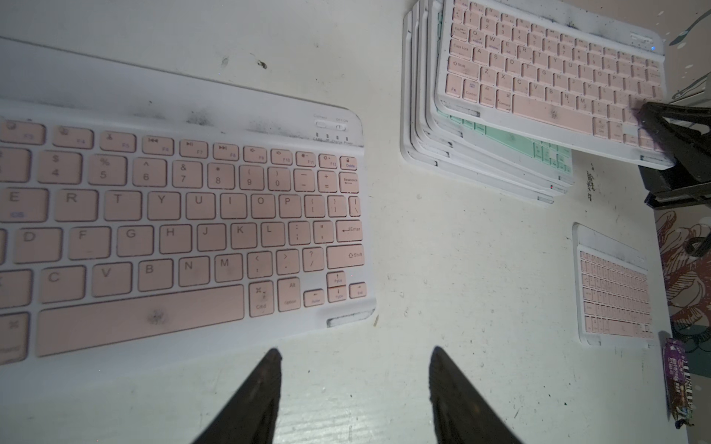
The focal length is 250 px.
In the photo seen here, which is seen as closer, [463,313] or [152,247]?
[152,247]

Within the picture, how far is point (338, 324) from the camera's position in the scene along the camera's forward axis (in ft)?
0.54

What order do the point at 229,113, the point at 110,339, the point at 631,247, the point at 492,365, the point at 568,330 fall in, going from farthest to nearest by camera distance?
the point at 631,247, the point at 568,330, the point at 492,365, the point at 229,113, the point at 110,339

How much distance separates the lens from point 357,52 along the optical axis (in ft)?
0.67

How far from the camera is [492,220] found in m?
0.27

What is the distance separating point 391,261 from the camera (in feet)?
0.65

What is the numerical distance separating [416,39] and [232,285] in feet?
0.80

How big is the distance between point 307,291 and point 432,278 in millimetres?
114

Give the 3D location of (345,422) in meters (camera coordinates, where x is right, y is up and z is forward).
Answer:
(-0.007, -0.124, 0.167)

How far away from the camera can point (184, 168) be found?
13.7 cm

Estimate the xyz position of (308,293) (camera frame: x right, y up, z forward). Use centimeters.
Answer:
(-3.0, -4.2, 15.9)

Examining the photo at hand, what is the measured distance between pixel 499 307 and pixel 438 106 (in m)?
0.19

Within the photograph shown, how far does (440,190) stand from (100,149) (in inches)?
9.23

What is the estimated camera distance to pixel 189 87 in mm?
143

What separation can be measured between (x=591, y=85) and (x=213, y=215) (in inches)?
13.41

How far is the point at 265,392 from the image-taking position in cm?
7.8

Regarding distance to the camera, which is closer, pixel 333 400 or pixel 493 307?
pixel 333 400

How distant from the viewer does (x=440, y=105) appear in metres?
0.20

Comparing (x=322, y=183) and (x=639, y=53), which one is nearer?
(x=322, y=183)

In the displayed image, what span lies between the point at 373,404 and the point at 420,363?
0.157 ft

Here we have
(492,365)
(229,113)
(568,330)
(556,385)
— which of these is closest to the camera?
(229,113)

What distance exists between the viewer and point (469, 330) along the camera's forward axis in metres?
0.23

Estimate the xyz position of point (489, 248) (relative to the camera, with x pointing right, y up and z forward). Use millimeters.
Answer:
(137, -25, 259)
